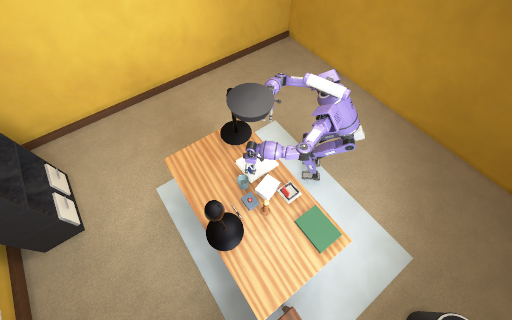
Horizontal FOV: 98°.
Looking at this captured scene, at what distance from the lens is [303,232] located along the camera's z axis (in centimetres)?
152.5

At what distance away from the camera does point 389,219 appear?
7.737 feet

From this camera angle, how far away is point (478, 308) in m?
1.955

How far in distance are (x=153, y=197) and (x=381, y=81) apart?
330.0 cm

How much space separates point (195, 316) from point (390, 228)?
2.061 meters

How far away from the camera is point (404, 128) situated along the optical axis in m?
2.984

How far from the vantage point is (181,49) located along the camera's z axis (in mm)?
3127

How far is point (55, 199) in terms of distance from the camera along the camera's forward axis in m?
2.142

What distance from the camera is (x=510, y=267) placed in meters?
2.121

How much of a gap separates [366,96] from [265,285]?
9.895 feet

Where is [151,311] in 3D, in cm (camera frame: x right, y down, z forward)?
(-91.4, 132.6, 194.8)

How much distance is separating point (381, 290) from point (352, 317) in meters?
0.366

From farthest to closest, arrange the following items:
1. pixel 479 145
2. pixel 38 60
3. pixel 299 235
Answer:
pixel 479 145
pixel 38 60
pixel 299 235

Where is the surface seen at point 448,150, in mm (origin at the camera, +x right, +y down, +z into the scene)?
(2423, -120, 2803)

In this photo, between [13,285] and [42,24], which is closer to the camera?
[13,285]

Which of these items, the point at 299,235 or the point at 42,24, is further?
the point at 42,24

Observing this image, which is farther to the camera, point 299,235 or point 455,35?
point 455,35

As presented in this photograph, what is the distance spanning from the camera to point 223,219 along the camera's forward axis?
1541 millimetres

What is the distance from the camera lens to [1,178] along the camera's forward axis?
6.095 ft

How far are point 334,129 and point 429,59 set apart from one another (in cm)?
183.6

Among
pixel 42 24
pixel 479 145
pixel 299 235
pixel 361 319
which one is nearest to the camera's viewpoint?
pixel 299 235

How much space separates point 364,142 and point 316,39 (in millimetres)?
1938

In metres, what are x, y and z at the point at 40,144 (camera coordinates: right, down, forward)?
(-2.743, -0.197, 2.834)
